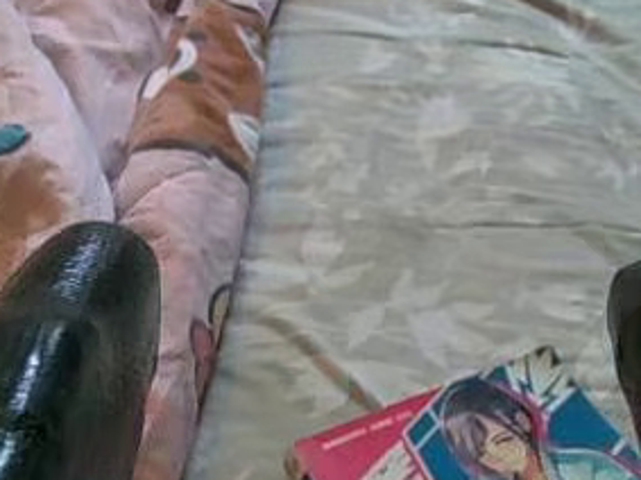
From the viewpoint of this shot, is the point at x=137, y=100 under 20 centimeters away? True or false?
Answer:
False
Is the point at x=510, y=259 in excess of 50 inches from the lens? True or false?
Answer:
False
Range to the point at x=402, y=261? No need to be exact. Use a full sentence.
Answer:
In this image, the depth of the point at x=402, y=261 is roughly 54 centimeters.
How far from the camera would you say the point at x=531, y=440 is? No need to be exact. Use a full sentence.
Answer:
The camera sees the point at x=531, y=440 at a depth of 43 centimeters.
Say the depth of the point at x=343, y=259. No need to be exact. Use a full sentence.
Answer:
The point at x=343, y=259 has a depth from the camera of 53 centimeters.
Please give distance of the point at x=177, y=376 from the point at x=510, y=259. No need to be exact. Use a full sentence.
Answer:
The distance of the point at x=177, y=376 from the point at x=510, y=259 is about 22 centimeters.
